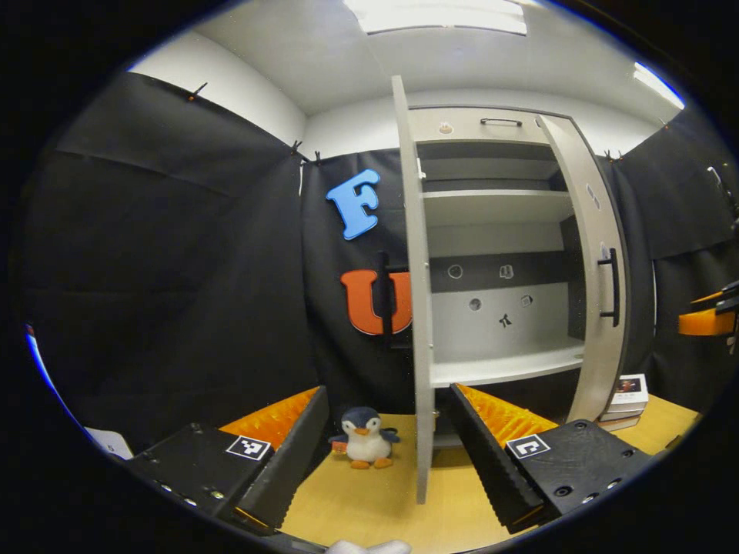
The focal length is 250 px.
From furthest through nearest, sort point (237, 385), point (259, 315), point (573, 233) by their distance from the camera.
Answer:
1. point (259, 315)
2. point (237, 385)
3. point (573, 233)

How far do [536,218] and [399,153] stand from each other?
76.2cm

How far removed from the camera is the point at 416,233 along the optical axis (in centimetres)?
23.0

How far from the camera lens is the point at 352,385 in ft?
3.38

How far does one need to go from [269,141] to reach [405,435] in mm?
1446

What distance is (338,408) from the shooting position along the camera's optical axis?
103.9cm

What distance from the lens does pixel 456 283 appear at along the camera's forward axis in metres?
0.68

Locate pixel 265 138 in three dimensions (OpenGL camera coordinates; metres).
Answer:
(-0.457, 0.669, -0.832)

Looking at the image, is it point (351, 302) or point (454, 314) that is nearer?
point (454, 314)

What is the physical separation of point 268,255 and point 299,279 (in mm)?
208

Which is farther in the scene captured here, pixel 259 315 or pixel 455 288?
pixel 259 315

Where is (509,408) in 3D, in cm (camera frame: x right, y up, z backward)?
(7.3, -8.0, -9.8)

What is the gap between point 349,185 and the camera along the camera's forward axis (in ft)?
3.60

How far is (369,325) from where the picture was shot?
1.03 m

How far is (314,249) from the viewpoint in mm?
1093

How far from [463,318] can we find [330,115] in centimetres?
187.8

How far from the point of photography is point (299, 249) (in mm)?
1059

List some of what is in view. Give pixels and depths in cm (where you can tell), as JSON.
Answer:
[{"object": "cabinet", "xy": [496, 253], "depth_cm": 66.0}, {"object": "wooden table", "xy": [358, 500]}, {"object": "plush penguin", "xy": [365, 438], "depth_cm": 56.1}]
